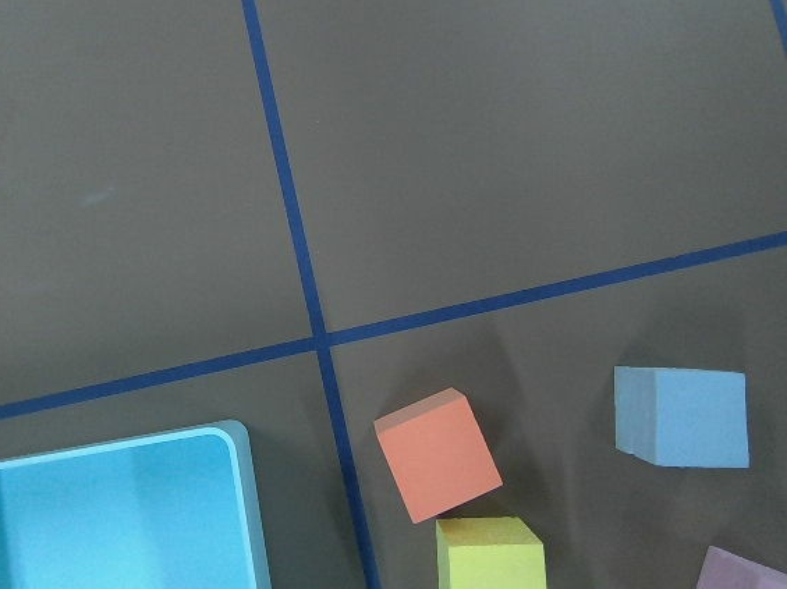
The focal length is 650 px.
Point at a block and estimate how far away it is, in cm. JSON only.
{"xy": [432, 443], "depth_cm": 41.1}
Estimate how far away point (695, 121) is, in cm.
49.1
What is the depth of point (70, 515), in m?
0.464
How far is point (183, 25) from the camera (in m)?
0.500
